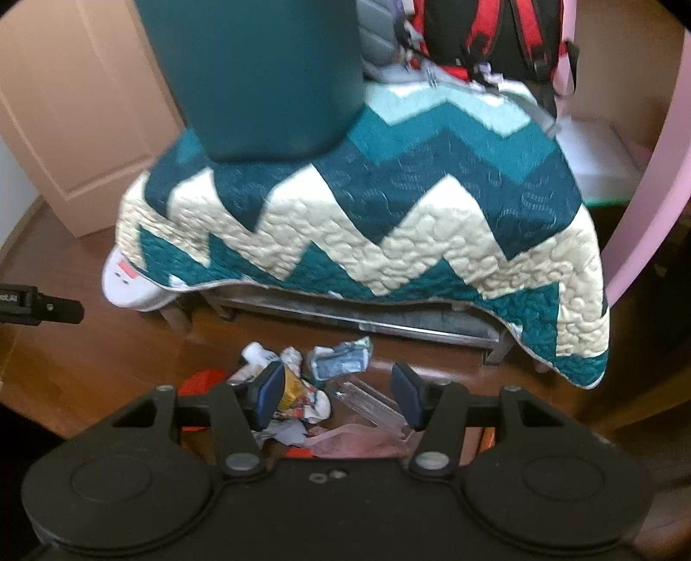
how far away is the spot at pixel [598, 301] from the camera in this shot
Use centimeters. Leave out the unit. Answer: 26.8
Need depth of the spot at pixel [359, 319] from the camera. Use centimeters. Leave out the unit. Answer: 53.1
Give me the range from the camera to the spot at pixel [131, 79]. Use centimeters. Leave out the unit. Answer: 56.5
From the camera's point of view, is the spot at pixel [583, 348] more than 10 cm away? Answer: yes
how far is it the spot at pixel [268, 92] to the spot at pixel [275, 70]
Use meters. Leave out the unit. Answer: 0.026
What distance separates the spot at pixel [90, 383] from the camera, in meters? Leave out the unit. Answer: 0.656
